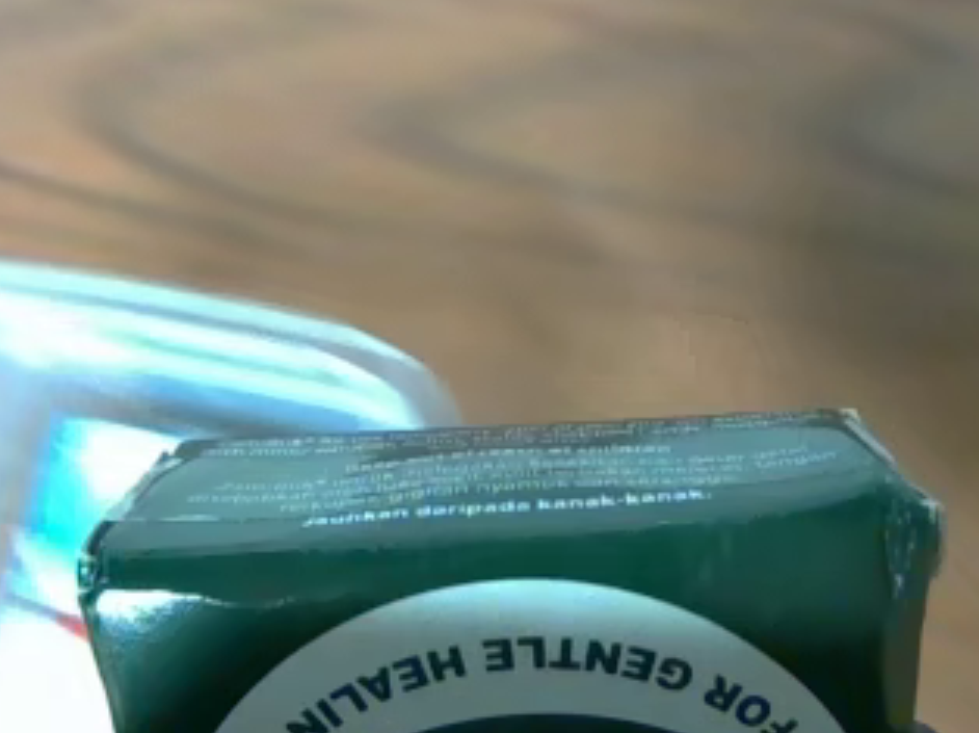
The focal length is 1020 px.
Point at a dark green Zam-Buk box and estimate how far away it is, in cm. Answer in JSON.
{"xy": [509, 656], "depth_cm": 7.0}
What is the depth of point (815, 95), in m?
0.312
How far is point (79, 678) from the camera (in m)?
0.296
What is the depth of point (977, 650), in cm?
27.4
